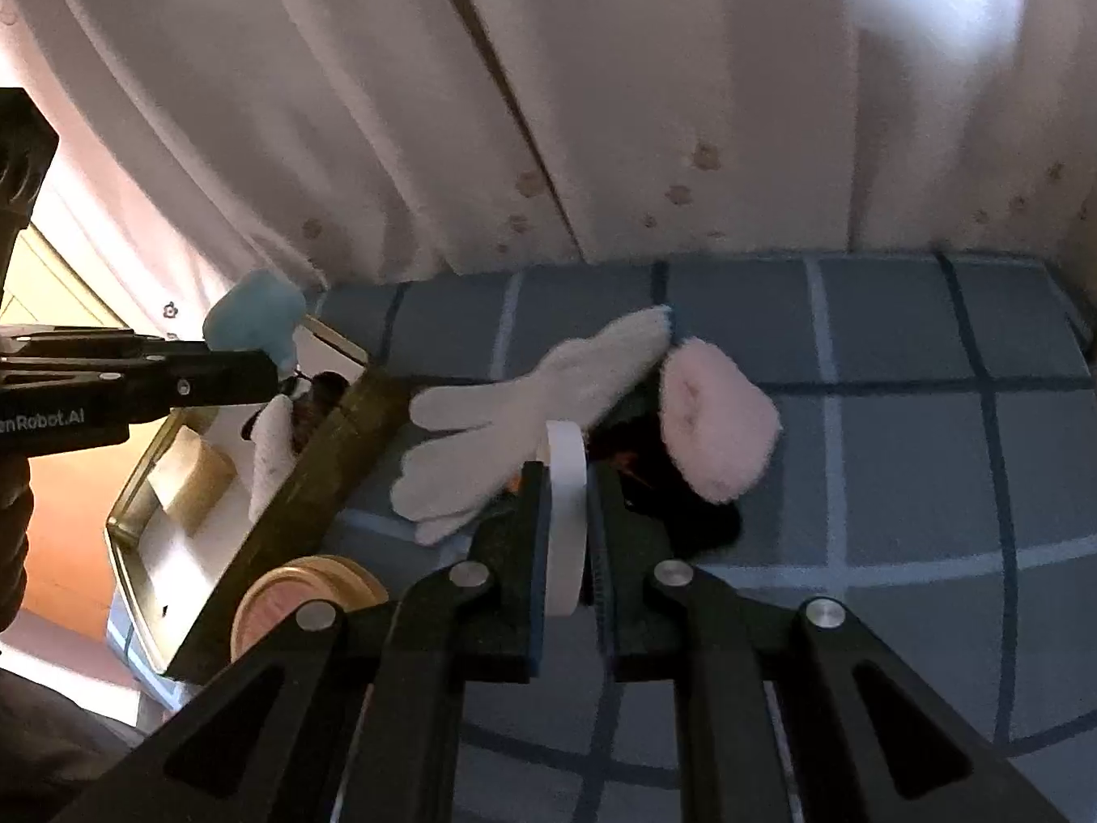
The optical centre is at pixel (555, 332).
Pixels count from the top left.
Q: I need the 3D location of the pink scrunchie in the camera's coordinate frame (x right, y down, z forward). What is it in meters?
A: [0.068, 0.035, 0.207]
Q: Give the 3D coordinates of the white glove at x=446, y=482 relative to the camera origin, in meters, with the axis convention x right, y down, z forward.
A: [-0.065, 0.075, 0.265]
